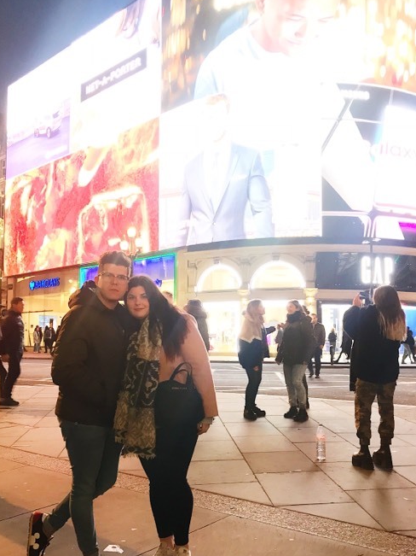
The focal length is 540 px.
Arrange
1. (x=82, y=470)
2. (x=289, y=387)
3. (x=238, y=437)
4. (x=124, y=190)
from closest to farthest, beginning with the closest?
(x=82, y=470) → (x=238, y=437) → (x=289, y=387) → (x=124, y=190)

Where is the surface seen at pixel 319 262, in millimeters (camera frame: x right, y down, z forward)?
(6255, -842, 30691)

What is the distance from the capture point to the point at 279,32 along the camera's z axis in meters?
31.4

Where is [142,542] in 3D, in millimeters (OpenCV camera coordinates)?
(-442, 1789, 3579)

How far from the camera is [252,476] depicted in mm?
5211

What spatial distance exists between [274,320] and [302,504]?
26312mm

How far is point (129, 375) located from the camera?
3027mm

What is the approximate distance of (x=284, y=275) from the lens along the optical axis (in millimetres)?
31368

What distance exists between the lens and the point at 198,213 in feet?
105

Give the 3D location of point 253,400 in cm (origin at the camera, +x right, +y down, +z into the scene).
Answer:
(72, 195, 850)

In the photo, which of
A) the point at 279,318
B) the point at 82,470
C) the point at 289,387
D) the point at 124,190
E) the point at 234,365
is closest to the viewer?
the point at 82,470

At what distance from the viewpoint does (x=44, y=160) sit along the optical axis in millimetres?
43287

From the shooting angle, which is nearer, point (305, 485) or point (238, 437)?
point (305, 485)

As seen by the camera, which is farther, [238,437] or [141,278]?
[238,437]

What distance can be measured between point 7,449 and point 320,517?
13.4 feet

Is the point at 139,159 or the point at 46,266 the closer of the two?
the point at 139,159

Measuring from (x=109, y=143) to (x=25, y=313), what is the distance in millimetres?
17050

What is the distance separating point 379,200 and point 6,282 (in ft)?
110

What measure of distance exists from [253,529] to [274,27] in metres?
32.1

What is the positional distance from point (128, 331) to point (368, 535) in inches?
88.9

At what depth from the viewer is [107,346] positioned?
3.01 metres

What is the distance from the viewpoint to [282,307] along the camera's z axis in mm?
30830

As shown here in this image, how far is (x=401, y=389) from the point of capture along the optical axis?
1325 cm
